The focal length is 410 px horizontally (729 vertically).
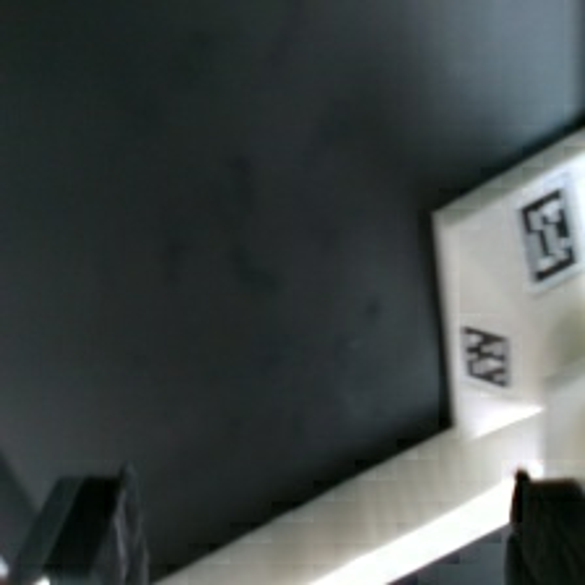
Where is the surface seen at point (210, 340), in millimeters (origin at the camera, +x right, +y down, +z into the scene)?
(-43, 15, 207)

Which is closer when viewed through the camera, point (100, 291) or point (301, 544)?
point (100, 291)

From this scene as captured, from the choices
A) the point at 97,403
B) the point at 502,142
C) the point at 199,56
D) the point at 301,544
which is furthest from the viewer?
the point at 301,544

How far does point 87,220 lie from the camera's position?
0.589 ft

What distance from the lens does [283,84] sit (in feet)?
0.555

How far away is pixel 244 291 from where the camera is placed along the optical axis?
20.0cm

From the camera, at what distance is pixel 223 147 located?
175 mm

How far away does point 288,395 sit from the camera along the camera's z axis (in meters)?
0.224

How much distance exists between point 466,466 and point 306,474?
0.090 metres

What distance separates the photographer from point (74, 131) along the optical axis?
0.167m

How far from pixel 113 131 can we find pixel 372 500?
0.567 feet

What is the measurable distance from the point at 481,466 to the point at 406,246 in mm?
86

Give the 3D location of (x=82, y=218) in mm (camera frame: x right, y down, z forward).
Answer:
(-92, -17, 179)

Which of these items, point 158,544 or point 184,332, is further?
point 158,544

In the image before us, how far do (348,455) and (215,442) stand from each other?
0.254 ft

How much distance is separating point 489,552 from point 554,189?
0.168 metres

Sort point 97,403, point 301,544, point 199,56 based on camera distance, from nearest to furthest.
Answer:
point 199,56 < point 97,403 < point 301,544

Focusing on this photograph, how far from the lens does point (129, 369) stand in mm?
207

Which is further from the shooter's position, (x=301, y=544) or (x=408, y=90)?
(x=301, y=544)

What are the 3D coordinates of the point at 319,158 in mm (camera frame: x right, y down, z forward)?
(10, -32, 182)

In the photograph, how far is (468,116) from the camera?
182mm

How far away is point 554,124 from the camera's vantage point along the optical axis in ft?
0.616

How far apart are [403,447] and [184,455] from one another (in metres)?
0.127
